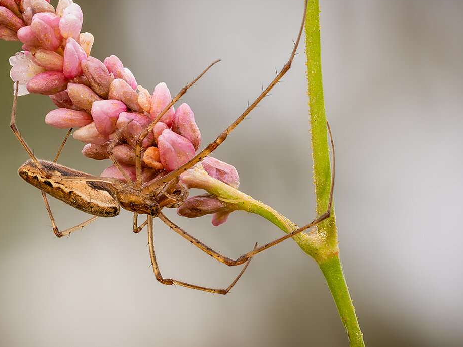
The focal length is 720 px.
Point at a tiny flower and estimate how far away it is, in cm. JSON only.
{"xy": [210, 174], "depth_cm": 3.9}
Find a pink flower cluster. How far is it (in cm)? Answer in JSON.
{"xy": [82, 78], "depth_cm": 3.9}
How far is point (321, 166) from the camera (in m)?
0.035
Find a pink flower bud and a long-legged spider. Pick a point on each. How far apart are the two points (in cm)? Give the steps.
Pink flower bud: at (206, 208), depth ≈ 3.8 cm
Long-legged spider: at (138, 191), depth ≈ 4.1 cm
Gap across the image ≈ 0.4 cm
Depth gap = 4.1 − 3.8 = 0.3 cm
Distance = √(gap across the image² + depth gap²) = √(0.4² + 0.3²) = 0.5 cm
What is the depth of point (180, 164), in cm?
3.8
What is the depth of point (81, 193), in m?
0.045
